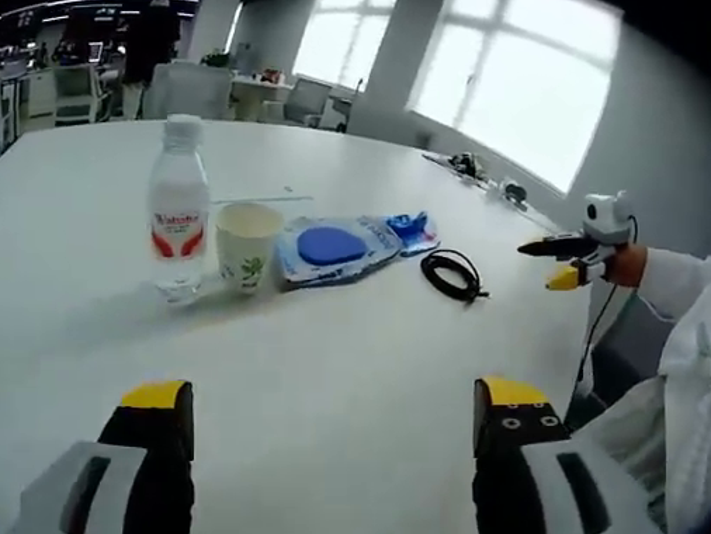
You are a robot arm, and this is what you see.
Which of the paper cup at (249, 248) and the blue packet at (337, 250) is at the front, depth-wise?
paper cup

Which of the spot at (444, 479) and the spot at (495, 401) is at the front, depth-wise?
spot at (495, 401)

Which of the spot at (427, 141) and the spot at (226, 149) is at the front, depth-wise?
spot at (226, 149)

